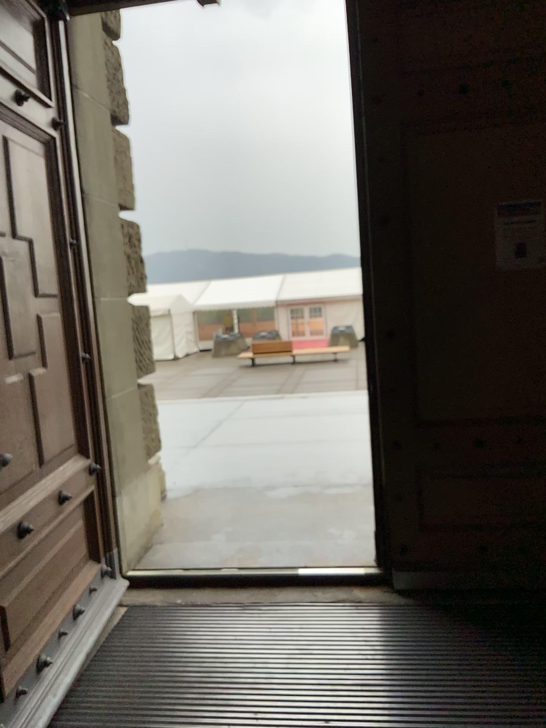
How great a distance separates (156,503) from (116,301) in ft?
4.76

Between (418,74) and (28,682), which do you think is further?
(418,74)

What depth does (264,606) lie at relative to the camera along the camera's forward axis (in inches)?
113

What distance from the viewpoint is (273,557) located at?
10.7ft

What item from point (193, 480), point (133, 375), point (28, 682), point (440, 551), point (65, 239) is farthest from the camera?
point (193, 480)

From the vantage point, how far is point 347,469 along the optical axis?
15.8ft

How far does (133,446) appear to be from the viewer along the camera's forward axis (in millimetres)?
3588

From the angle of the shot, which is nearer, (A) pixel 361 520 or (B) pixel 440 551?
(B) pixel 440 551

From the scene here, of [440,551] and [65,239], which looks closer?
[65,239]

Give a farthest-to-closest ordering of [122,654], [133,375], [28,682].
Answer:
1. [133,375]
2. [122,654]
3. [28,682]

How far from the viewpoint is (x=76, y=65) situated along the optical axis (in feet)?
9.51

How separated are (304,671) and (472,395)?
1.39 metres

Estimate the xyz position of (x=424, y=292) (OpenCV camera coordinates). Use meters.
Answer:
(0.68, -0.32, 2.80)

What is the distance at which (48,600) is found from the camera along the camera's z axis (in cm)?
232

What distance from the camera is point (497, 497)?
2852mm

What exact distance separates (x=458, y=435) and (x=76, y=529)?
176 centimetres

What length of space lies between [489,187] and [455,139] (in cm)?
26

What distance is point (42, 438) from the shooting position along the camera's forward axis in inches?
93.3

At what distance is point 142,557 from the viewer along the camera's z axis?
11.2 ft

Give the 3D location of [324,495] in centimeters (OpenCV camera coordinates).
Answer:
(35, 93, 425)

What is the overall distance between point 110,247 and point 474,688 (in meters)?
2.60

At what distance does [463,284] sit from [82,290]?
1.76 meters

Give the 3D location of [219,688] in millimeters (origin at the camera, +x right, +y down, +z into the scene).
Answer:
(-205, 1215, 2275)
